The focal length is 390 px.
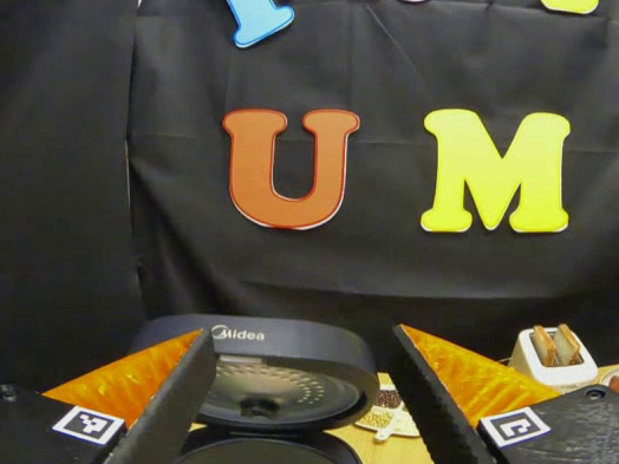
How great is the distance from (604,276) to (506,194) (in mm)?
335

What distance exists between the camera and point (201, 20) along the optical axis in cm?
74.7

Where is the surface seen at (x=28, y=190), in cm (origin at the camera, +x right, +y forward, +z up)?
(-60.2, 64.3, 7.0)

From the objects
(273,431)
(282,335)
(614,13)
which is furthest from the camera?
(614,13)

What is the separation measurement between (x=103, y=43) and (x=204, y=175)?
448mm

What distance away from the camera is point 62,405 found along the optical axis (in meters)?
0.075

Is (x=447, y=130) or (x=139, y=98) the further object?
(x=139, y=98)

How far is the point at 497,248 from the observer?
28.80 inches

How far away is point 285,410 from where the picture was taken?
0.354 metres

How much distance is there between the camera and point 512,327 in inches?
29.39

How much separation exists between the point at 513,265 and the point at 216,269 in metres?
0.666

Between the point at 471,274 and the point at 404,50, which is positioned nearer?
the point at 404,50

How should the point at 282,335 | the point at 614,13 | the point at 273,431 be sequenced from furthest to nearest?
the point at 614,13
the point at 273,431
the point at 282,335

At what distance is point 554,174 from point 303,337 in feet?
2.285

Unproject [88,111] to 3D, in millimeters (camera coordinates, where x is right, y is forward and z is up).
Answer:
(-510, 711, 288)

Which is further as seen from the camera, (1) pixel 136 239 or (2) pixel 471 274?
(1) pixel 136 239

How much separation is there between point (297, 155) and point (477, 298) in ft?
1.732

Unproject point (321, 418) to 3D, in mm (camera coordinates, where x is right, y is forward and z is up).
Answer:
(12, 355, -226)

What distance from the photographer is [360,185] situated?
769mm

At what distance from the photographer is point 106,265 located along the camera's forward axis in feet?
2.724

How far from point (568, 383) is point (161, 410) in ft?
1.871

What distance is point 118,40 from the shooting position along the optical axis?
2.338ft

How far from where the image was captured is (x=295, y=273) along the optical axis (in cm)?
83.7
